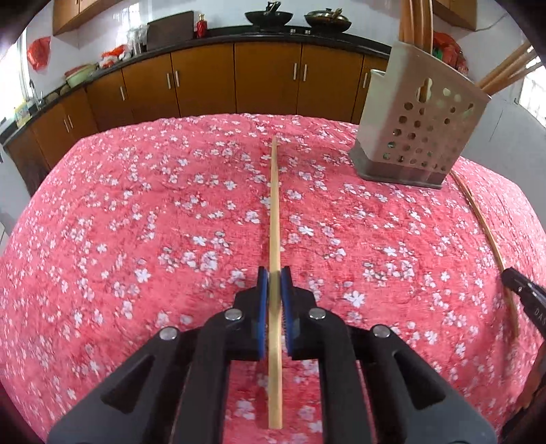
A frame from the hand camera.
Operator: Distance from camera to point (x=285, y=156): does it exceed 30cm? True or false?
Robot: False
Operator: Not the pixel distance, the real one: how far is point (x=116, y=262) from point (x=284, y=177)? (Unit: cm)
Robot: Around 16.4cm
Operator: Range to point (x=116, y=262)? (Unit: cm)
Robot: Around 12.7cm
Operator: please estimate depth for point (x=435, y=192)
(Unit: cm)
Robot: Around 19.6cm
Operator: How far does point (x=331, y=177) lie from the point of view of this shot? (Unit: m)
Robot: Around 0.195m
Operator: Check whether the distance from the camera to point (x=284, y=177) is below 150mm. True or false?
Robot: False
